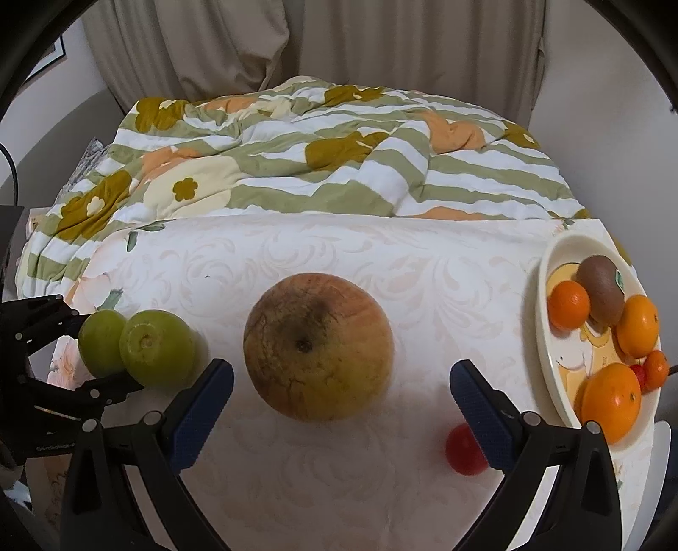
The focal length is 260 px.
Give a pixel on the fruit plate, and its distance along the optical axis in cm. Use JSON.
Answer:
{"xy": [547, 360], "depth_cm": 11.4}

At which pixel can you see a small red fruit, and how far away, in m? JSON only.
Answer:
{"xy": [464, 450], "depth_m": 0.104}

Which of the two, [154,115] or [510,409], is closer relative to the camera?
[510,409]

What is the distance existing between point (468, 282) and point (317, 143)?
0.517 metres

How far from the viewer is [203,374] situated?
0.090 meters

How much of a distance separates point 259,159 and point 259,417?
1.890ft

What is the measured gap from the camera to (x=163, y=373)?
11.9 centimetres

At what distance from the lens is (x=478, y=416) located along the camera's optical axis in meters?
0.079

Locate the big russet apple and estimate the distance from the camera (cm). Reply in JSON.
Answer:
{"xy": [318, 352], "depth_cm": 10.0}

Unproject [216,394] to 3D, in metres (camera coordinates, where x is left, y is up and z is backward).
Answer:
(0.050, -0.042, -0.091)

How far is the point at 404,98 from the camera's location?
738 mm

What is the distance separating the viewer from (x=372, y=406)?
140 millimetres

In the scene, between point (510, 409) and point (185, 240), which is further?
point (185, 240)

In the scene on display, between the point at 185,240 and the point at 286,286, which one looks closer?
the point at 286,286

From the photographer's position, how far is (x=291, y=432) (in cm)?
13.4

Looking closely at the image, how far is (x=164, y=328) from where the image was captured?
0.126 meters

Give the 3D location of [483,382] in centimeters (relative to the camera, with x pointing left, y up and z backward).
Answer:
(-5.6, -3.6, -8.5)

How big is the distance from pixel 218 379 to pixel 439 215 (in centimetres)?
43.4

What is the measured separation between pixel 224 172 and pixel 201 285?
1.528 ft

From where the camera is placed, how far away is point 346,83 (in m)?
0.946
